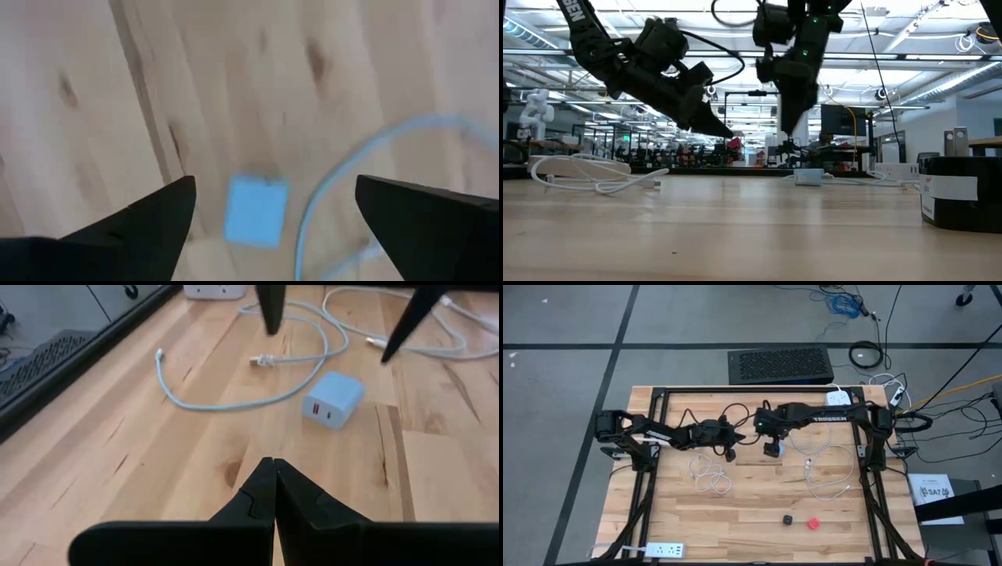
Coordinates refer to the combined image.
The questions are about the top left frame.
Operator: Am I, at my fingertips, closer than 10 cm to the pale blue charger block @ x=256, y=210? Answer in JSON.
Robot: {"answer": true}
